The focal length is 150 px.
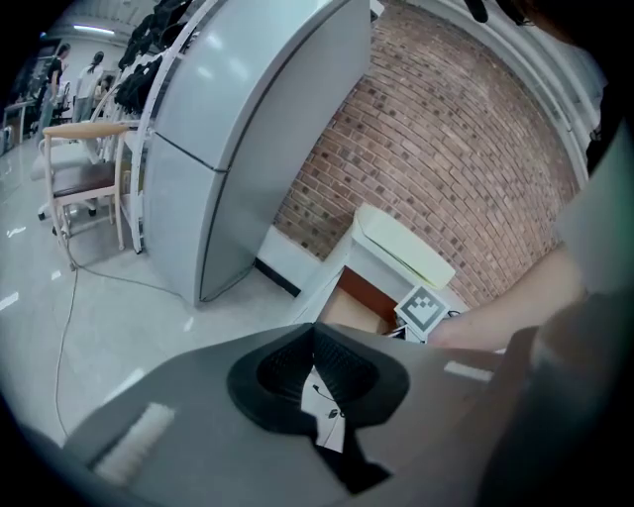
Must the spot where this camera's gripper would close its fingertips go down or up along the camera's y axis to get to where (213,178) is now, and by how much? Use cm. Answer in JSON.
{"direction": "up", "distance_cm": 24.4}

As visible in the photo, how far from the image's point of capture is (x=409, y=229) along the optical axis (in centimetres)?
79.3

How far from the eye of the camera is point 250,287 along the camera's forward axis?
0.957m

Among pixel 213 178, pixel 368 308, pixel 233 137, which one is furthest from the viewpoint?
pixel 368 308

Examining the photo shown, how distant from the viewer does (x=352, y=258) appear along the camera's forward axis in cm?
36.4

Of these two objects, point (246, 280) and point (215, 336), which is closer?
point (215, 336)

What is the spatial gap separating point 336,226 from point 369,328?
618mm

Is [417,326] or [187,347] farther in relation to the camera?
[187,347]

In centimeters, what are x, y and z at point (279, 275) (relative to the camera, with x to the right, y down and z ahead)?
(-25.6, 18.4, 109.3)

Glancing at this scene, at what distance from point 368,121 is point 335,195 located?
0.474 meters

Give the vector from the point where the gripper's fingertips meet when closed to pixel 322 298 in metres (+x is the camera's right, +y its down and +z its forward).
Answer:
(0.015, 0.073, 0.278)

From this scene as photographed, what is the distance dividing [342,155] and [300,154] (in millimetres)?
252

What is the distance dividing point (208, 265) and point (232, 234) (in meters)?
0.173

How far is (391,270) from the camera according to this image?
34.6 cm

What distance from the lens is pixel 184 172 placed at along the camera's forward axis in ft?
1.114

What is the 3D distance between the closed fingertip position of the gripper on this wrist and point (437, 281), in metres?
0.357

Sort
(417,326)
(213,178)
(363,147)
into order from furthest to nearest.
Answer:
(363,147) > (213,178) > (417,326)

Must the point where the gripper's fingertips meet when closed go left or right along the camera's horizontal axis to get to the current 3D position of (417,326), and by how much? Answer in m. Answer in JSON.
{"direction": "right", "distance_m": 0.143}

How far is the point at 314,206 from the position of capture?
0.902 metres

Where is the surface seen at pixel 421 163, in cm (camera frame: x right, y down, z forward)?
(59.4, -48.4, 65.0)

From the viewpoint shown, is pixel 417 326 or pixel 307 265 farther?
pixel 307 265

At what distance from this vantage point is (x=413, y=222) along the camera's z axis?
77.3cm

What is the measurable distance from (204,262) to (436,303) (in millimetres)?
713

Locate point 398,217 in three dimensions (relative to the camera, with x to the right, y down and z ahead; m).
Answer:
(0.493, -0.198, 0.790)

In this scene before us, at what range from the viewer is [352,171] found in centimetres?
77.3

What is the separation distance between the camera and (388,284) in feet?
1.185

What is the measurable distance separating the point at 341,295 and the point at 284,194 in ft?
2.124
